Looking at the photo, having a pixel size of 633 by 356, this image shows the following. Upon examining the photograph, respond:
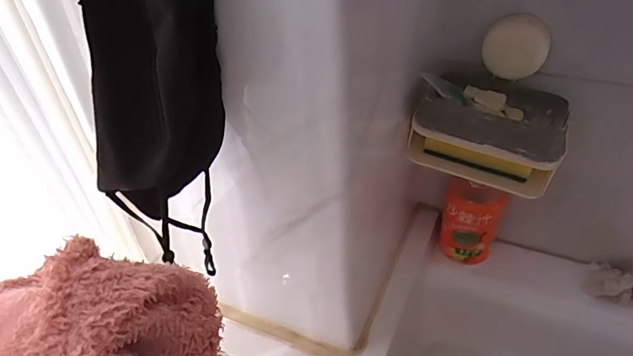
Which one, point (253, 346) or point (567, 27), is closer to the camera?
point (567, 27)

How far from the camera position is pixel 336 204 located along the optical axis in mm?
316

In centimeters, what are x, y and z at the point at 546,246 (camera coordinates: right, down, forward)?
(27.4, 8.1, 53.3)

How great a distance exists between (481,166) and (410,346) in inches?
10.82

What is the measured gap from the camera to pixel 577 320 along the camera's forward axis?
0.49 meters

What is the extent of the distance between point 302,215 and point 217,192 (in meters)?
0.08

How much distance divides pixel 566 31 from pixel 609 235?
244 millimetres

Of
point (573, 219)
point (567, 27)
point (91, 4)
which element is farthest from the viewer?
point (573, 219)

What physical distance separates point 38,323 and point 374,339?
35.7 centimetres

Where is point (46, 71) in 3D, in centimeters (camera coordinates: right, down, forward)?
(-20.8, -8.2, 34.4)

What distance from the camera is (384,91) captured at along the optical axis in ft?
1.34

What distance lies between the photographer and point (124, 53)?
24.9cm

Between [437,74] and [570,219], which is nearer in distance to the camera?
[437,74]

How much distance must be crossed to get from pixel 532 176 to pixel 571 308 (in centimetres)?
19.1

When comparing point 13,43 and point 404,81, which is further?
point 404,81

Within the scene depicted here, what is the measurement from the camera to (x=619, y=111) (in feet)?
1.33

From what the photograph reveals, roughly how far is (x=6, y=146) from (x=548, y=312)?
0.55m

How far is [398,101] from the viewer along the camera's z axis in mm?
410

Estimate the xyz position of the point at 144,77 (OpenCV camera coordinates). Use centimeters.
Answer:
(-9.8, -5.7, 25.4)

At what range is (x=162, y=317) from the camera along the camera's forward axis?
183 mm

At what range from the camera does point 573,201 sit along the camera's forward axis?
19.28 inches

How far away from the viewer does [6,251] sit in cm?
35.7

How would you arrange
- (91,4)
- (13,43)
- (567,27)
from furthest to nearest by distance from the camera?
(567,27) > (13,43) > (91,4)
